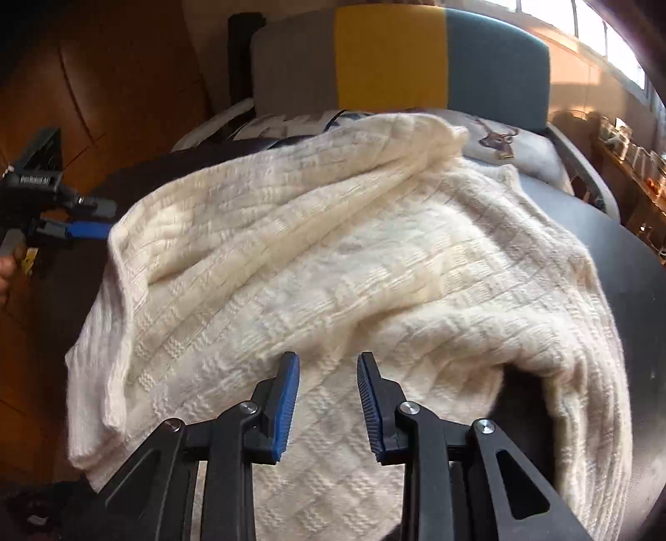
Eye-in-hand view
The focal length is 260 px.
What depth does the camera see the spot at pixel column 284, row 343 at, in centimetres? 13.3 cm
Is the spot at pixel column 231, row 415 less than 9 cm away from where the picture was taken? yes
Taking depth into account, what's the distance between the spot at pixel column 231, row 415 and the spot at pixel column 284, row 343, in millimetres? 63 mm
